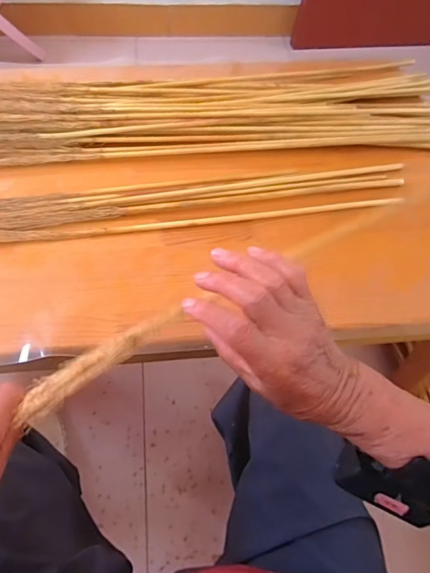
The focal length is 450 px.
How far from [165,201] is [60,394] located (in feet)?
1.141

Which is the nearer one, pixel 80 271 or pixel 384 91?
pixel 80 271

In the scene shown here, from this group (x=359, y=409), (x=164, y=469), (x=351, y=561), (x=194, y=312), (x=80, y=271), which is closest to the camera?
(x=194, y=312)

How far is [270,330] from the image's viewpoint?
318 millimetres

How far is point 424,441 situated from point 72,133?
1.900 feet

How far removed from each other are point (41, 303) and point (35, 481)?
19.5cm

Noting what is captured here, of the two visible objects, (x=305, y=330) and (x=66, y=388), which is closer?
(x=305, y=330)

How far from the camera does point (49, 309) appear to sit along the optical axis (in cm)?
54.8

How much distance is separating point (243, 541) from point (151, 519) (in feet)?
1.245

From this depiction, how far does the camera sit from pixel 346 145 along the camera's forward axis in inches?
28.11

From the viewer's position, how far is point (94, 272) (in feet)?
1.895

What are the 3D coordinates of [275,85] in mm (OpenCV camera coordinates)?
(108, -360, 770)

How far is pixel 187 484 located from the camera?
2.856 ft

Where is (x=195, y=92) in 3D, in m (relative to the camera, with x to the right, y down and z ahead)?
(-0.034, -0.333, 0.726)

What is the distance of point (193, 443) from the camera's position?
89.3 centimetres

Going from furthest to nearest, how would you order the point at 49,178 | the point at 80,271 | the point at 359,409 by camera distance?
1. the point at 49,178
2. the point at 80,271
3. the point at 359,409

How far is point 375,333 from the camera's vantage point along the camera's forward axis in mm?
580

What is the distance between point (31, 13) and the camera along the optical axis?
1.366 metres

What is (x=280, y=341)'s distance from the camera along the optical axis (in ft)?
1.035

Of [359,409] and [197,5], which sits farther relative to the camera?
[197,5]

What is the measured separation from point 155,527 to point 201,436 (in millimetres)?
166

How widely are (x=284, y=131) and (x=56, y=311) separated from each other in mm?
440

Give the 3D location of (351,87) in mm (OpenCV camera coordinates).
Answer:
(235, -346, 761)
